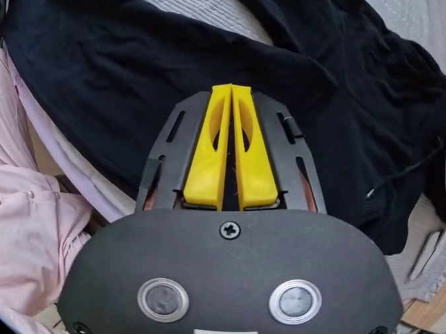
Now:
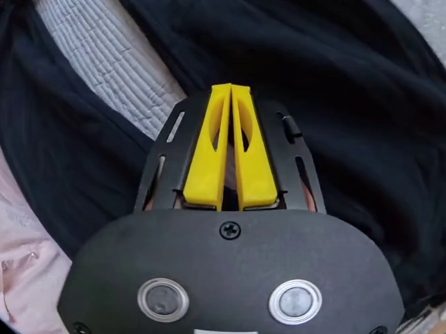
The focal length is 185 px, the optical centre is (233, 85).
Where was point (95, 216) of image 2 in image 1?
[109, 72]
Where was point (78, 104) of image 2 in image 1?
out of view
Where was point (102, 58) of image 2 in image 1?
out of view
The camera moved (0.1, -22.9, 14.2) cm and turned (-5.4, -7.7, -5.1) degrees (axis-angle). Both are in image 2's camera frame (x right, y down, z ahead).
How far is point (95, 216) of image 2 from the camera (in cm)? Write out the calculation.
In image 1: (109, 72)
Lens distortion: too large to triangulate
Depth by eye ≈ 15.7 cm
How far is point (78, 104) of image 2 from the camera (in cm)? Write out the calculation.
In image 1: out of view, so can't triangulate
Depth by eye ≈ 15.7 cm
